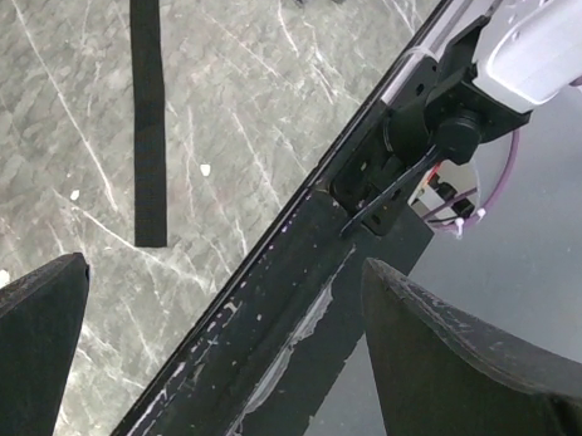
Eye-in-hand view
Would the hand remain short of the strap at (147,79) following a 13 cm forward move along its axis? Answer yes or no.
yes
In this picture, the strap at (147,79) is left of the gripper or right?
left
